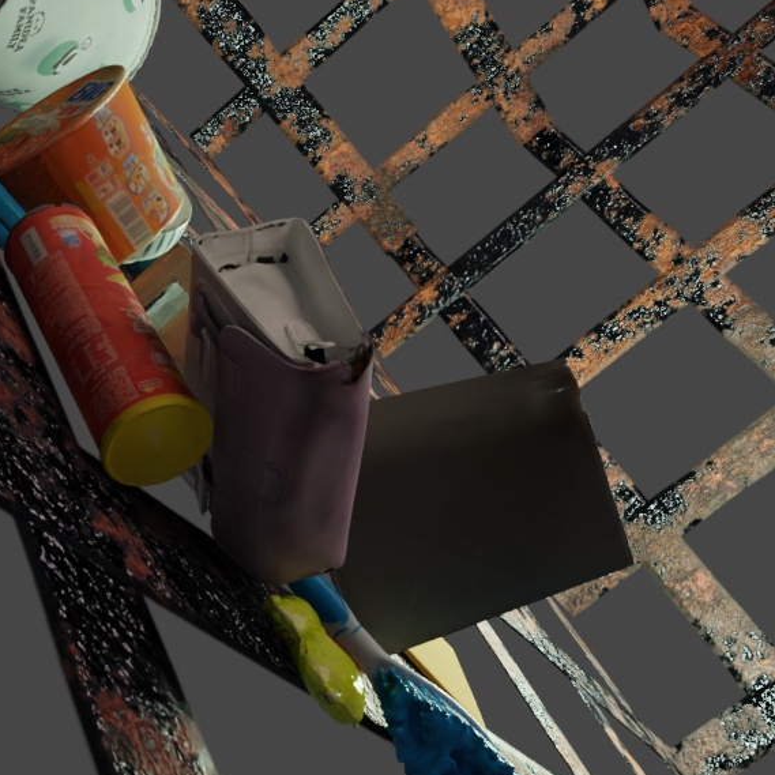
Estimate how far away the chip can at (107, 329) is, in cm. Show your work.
Edges: (45, 206), (175, 478)
True size parallel to the image plane ~ 19.7 cm
Size in the image = sqrt((175 - 45)**2 + (478 - 206)**2) = 301 px
Focal length ~ 1250 px
Distance = focal length * true size / size in the image = 1250 * 19.7 / 301 = 81.8 cm
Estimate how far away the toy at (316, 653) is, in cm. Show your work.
Edges: (267, 597), (363, 719)
True size parallel to the image plane ~ 10.0 cm
Size in the image = sqrt((363 - 267)**2 + (719 - 597)**2) = 155 px
Distance = focal length * true size / size in the image = 1250 * 10.0 / 155 = 80.6 cm
